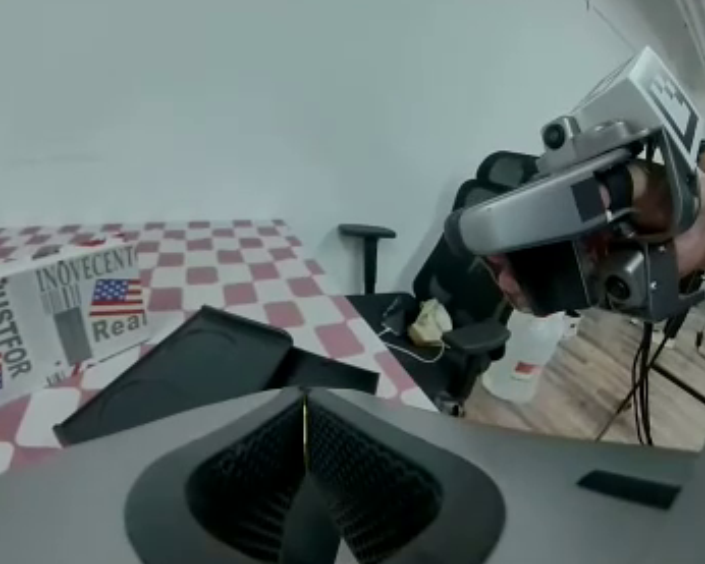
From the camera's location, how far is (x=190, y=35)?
2.076 feet

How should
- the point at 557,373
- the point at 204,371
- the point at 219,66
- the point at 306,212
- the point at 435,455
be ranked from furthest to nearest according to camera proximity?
the point at 557,373, the point at 306,212, the point at 219,66, the point at 204,371, the point at 435,455

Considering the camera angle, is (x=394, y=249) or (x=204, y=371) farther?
(x=394, y=249)

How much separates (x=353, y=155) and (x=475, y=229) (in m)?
0.991

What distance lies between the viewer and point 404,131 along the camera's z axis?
42.48 inches

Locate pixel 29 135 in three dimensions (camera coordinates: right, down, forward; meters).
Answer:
(-0.940, -0.403, 0.537)

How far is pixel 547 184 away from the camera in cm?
13.3

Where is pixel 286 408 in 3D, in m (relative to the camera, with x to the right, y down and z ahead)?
(-0.021, 0.043, 0.101)

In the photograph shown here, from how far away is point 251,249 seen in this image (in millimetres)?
767

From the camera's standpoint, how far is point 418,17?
888 mm

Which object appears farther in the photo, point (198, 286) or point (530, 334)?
point (530, 334)

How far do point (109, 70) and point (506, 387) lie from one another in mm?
1908

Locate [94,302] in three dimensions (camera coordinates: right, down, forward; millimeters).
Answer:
(-327, 38, 316)

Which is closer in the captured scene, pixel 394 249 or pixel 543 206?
pixel 543 206

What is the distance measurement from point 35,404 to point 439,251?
4.193ft

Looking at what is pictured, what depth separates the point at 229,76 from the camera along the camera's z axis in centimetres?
74.2

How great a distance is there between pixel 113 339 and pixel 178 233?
0.517 metres

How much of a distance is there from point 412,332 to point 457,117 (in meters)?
0.881

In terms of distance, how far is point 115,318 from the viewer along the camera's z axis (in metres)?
0.351

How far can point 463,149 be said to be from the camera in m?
1.235

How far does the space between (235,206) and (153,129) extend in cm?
36.0

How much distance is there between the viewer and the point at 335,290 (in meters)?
0.657

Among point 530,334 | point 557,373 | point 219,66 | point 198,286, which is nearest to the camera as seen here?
point 198,286
